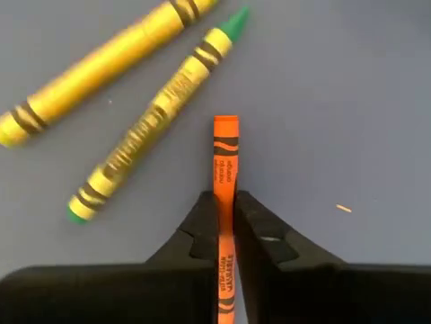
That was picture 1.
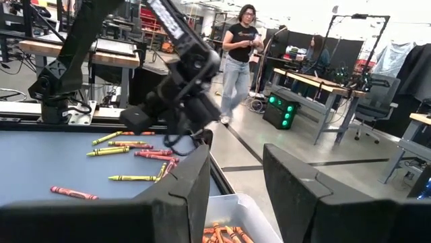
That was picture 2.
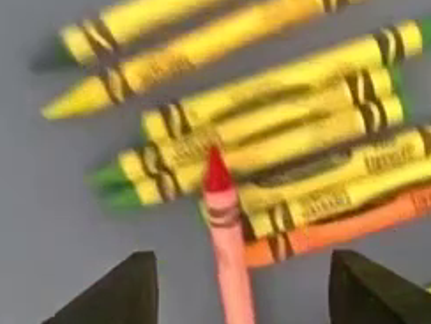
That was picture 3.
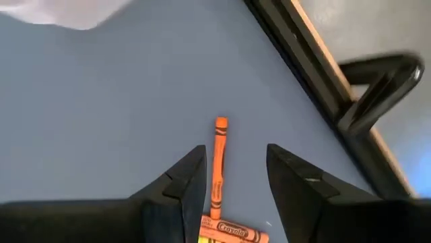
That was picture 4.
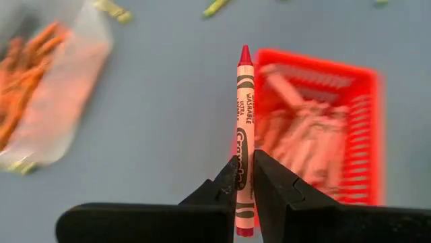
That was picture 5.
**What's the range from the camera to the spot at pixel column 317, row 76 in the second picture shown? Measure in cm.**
349.9 cm

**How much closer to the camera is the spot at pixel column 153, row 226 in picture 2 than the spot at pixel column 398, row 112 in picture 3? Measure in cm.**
12.5 cm

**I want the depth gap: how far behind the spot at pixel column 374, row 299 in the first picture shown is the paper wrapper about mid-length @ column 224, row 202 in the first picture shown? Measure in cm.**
6.4 cm

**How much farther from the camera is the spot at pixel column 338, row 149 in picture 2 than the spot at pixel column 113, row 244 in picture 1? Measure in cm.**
298.0 cm

